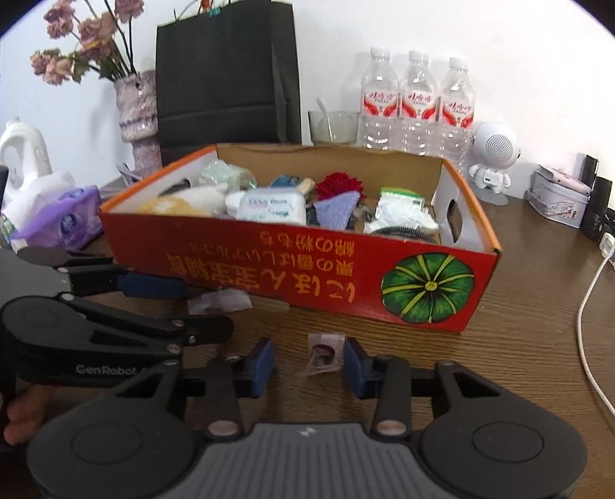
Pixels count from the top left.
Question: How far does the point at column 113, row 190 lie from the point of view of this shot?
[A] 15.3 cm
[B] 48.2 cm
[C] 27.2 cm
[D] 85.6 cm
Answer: [B]

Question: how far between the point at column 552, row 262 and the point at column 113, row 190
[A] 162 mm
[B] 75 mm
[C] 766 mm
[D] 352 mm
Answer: [C]

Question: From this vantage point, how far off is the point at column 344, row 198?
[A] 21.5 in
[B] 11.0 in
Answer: [B]

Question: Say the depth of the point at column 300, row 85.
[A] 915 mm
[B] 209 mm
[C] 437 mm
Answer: [C]

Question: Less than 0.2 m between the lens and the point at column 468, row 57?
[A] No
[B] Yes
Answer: [A]

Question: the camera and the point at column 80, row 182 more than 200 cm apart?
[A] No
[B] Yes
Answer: [A]

